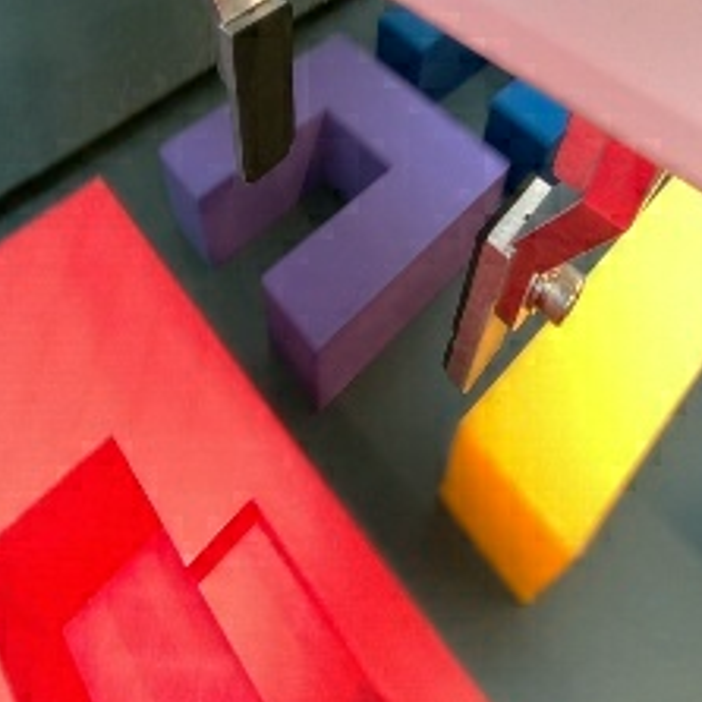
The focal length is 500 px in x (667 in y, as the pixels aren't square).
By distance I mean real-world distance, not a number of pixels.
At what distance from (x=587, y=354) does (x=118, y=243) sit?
13.8 centimetres

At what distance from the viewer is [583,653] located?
0.15 meters

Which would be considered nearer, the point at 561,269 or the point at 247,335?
the point at 561,269

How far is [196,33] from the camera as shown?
0.25 m

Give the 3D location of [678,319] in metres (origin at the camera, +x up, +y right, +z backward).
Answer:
(0.007, 0.100, -0.155)

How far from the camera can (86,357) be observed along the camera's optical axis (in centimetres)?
12.0

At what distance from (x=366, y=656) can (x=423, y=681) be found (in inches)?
0.43

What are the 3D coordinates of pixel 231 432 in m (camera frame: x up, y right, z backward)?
(-0.014, -0.028, -0.113)

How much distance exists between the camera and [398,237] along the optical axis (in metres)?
0.18

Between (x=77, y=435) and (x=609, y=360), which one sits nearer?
(x=77, y=435)

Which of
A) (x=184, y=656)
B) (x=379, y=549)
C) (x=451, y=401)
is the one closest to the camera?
(x=184, y=656)

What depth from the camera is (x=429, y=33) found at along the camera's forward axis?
0.23 metres

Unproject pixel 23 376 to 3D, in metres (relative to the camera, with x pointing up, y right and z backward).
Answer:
(-0.005, -0.081, -0.117)

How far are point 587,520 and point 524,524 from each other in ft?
0.05

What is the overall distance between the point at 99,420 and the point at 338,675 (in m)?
0.07

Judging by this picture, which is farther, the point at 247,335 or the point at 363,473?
the point at 247,335

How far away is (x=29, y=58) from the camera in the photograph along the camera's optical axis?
0.21 m

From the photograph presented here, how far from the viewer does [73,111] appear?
22.3 cm

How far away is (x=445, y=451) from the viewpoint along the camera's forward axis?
17.3cm

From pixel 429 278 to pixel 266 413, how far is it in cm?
9.7

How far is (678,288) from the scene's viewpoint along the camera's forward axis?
0.16 m

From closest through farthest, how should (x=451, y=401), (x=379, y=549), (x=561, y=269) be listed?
(x=561, y=269) → (x=379, y=549) → (x=451, y=401)
